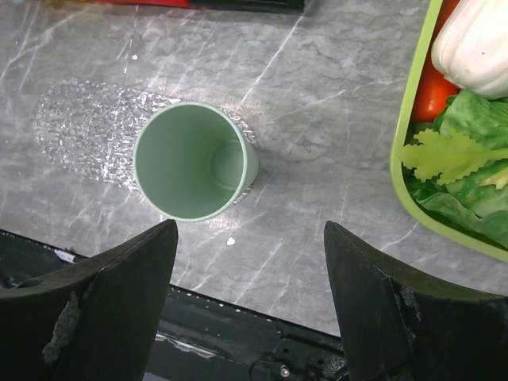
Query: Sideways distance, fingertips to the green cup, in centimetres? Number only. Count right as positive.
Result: -6.1
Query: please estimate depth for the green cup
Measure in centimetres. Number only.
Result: 32.0
